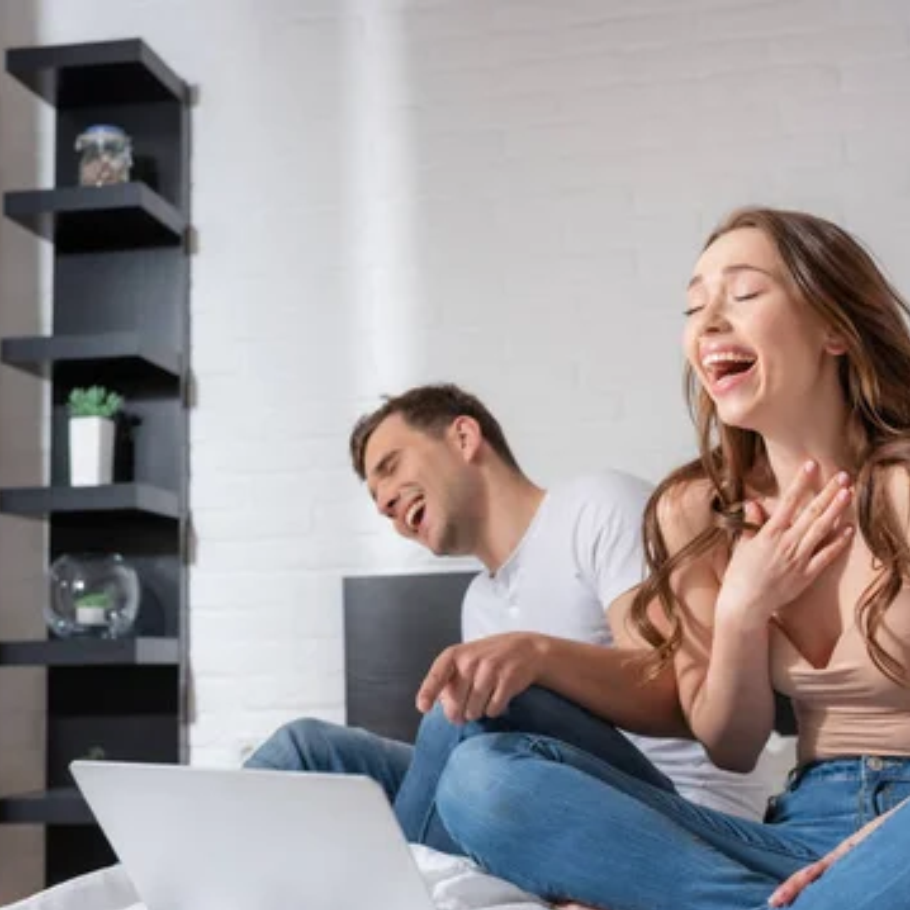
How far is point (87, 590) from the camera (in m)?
3.119
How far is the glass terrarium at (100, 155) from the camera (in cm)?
324.4
